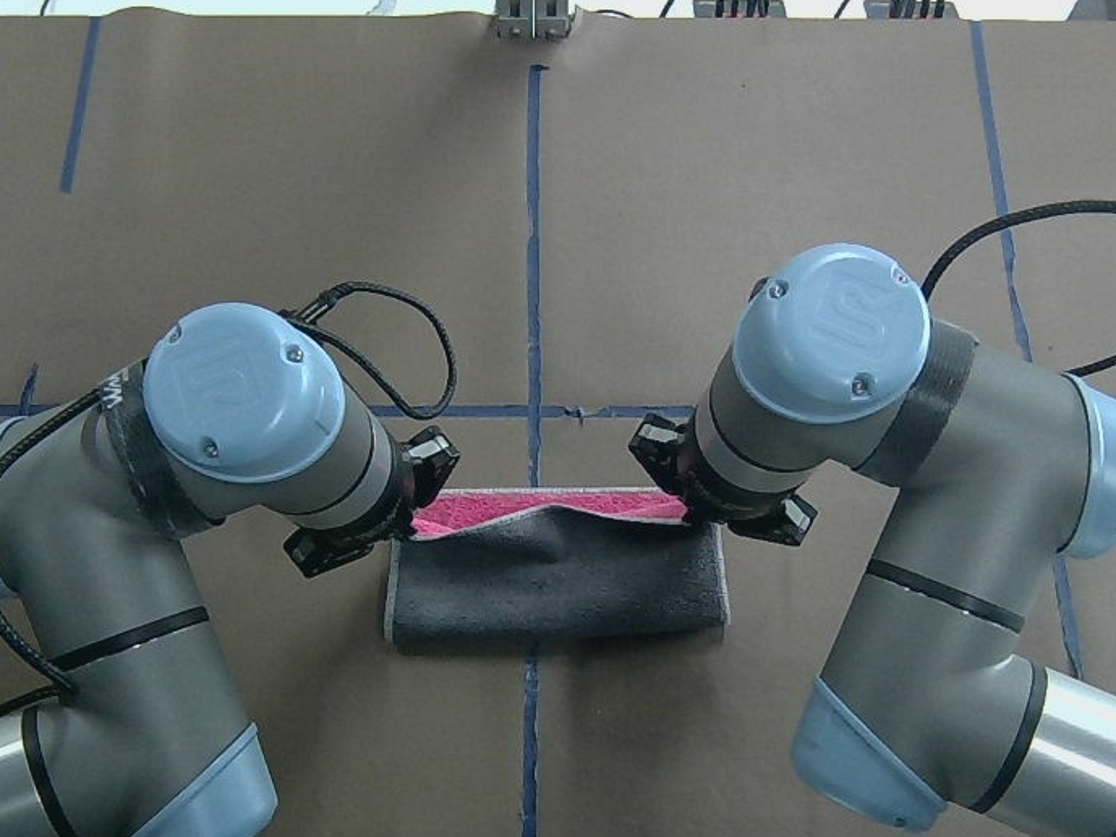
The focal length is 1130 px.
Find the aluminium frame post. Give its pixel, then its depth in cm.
(532, 0), 99.2 cm
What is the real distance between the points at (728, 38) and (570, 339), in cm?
34.7
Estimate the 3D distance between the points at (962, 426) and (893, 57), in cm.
66.8
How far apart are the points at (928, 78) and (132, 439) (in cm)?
82.7
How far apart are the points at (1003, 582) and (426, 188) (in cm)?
65.0
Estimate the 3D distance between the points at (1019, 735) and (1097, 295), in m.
0.582
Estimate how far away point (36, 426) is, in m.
0.508
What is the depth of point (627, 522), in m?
0.836
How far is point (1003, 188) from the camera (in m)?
0.977
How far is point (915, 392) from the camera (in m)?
0.495
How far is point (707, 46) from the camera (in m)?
1.027
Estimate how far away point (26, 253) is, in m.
0.942
